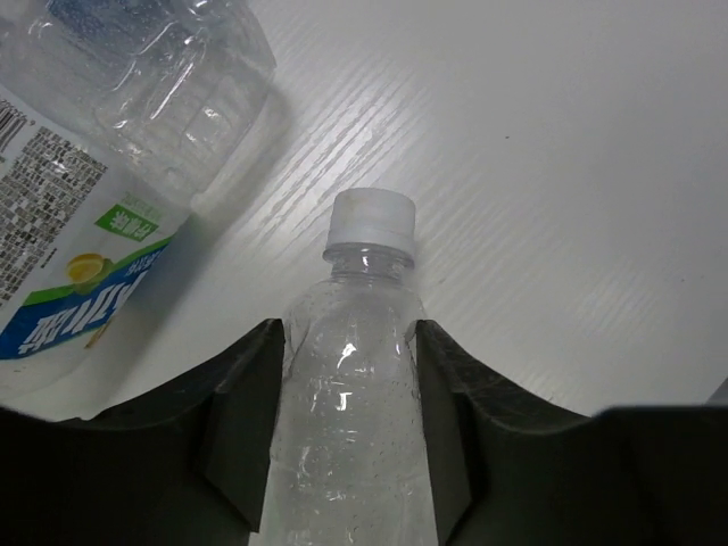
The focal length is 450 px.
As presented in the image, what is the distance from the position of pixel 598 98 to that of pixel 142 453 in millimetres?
209

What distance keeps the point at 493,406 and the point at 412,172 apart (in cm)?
13.1

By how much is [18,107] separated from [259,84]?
3.16 inches

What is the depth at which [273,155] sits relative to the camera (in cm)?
19.0

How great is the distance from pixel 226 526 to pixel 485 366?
2.48 inches

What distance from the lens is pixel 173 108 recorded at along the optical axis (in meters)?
0.138

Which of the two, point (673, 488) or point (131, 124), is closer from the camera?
point (673, 488)

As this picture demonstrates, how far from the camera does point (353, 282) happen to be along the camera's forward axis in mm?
151

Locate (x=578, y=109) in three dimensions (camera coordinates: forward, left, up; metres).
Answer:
(0.188, -0.090, 0.072)

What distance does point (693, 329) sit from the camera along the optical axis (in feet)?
0.593

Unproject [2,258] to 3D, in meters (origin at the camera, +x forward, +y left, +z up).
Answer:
(0.125, 0.104, 0.006)

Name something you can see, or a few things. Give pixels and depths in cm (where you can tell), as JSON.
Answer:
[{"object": "crumpled clear bottle", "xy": [149, 68]}, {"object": "white cap", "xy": [370, 222], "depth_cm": 14.8}, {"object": "labelled bottle", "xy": [68, 262], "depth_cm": 13.3}]

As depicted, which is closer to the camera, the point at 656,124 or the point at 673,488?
the point at 673,488

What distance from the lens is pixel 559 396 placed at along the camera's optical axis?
180 mm

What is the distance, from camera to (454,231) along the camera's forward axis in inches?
7.31

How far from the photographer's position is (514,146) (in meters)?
0.188

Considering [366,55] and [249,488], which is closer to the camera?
[249,488]

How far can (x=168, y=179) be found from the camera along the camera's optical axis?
0.148 m
